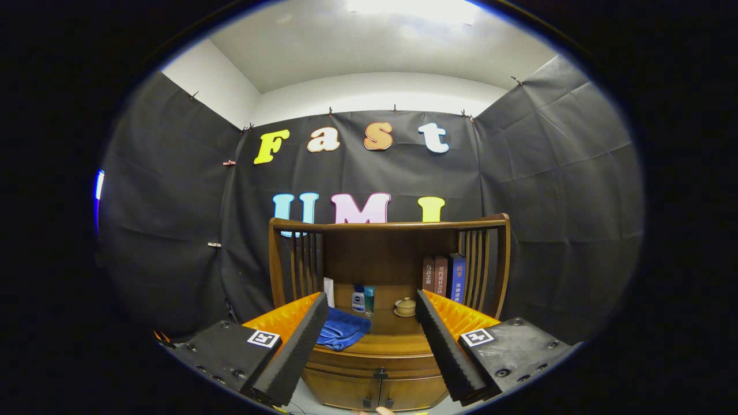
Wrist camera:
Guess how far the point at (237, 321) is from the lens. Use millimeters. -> 924mm
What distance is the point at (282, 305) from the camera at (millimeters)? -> 384mm
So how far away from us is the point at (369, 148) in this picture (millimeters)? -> 1119mm
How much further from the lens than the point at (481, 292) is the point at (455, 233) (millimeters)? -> 270mm
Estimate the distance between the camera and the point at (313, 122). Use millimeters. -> 1208mm
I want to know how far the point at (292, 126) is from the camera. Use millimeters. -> 1213mm
